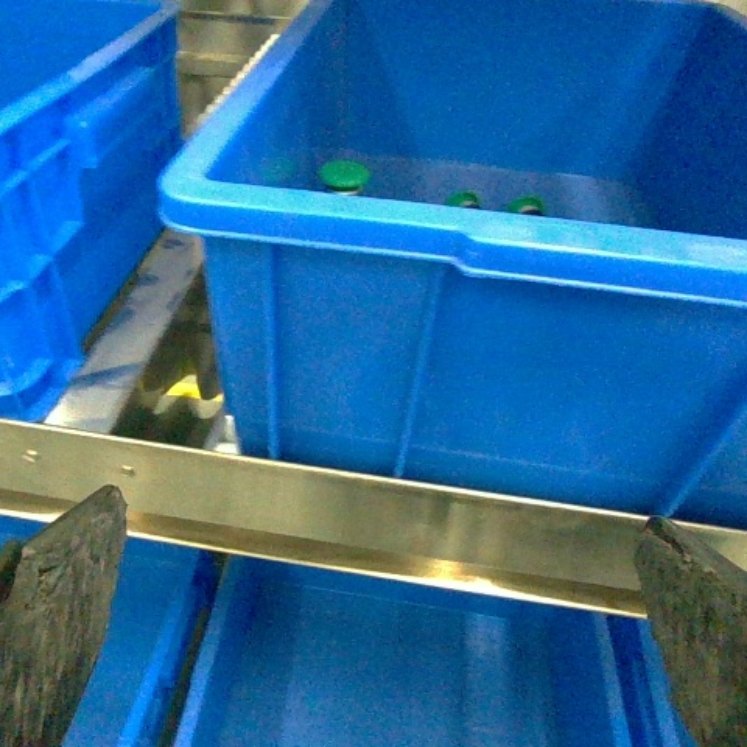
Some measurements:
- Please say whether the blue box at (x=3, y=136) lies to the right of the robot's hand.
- no
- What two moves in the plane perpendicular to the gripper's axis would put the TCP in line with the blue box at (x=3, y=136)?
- left by 0.155 metres; up by 0.025 metres
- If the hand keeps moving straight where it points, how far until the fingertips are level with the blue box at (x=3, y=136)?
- 0.226 metres
